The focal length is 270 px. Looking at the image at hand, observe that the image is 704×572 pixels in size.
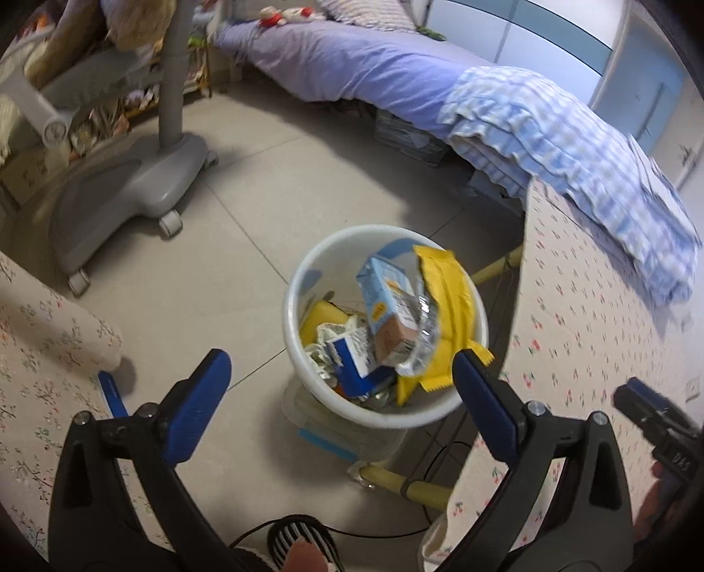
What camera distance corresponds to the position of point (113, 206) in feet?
1.636

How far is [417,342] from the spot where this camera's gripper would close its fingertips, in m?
0.085

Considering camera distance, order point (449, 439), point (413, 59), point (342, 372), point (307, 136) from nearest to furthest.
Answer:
1. point (342, 372)
2. point (449, 439)
3. point (413, 59)
4. point (307, 136)

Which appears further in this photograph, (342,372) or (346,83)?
(346,83)

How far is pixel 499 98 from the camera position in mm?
380

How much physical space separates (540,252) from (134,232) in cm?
89.9

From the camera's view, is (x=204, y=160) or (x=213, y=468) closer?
(x=213, y=468)

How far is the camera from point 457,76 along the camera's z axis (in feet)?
1.554

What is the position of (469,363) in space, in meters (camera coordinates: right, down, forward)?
(0.051, 0.034, 0.095)

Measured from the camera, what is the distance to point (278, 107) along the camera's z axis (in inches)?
40.46

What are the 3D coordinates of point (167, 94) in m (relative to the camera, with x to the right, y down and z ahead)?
(-0.462, -0.486, 0.486)

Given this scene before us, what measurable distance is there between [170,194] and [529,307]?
74.7 cm

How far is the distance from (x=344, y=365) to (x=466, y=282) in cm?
13.4

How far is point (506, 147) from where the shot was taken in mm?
413

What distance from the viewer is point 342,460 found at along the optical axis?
0.399 meters

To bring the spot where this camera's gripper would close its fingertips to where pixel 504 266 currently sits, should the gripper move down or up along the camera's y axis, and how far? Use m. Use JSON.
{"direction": "up", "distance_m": 0.057}

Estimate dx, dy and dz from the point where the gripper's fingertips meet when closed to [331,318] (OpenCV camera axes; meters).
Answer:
(-0.010, 0.010, 0.161)

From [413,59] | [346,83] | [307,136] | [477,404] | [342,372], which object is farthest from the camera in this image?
[307,136]

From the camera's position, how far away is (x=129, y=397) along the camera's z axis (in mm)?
383

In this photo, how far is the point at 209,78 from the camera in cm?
101.8

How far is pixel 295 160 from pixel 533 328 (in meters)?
0.804

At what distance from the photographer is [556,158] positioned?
35.0 cm

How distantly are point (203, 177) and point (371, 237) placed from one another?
2.315 feet

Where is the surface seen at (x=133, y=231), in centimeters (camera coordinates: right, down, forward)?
(-58.4, -12.9, 58.9)

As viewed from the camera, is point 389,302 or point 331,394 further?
point 389,302

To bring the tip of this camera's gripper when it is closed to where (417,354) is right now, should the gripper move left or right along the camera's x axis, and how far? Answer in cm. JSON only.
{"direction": "right", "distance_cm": 5.5}

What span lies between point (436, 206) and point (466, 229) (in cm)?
11.8
